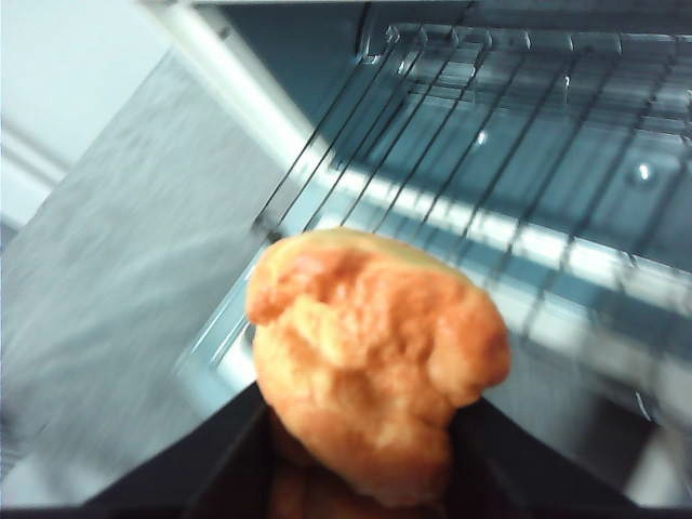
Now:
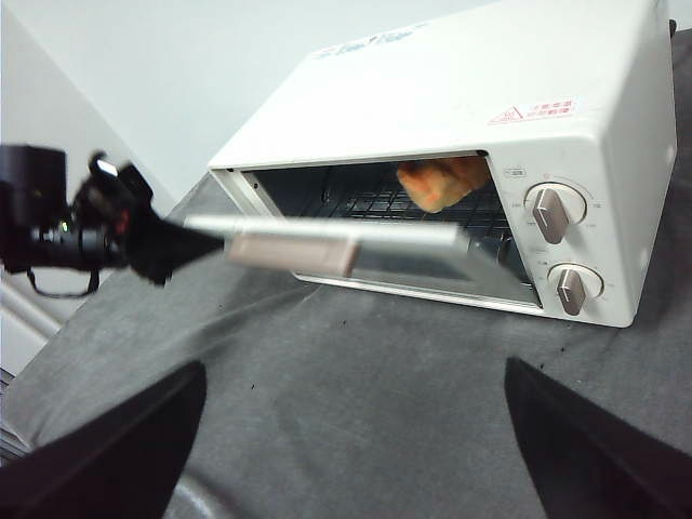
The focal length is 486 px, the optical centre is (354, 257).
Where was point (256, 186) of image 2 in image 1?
[227, 34]
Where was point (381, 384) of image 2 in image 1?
hidden
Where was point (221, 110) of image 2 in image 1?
out of view
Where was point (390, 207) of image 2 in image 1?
[477, 76]
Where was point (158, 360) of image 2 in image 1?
[130, 286]
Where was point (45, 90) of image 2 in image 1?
out of view
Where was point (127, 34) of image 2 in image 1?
out of view
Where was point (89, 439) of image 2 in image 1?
on the gripper
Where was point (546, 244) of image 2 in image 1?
out of view
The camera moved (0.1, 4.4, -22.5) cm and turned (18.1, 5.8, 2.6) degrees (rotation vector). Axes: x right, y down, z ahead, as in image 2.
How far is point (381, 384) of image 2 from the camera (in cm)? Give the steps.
In image 1: hidden, so can't triangulate
Estimated depth ≈ 45.8 cm
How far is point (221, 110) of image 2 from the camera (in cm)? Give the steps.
In image 1: out of view, so can't triangulate
Estimated depth ≈ 110.8 cm
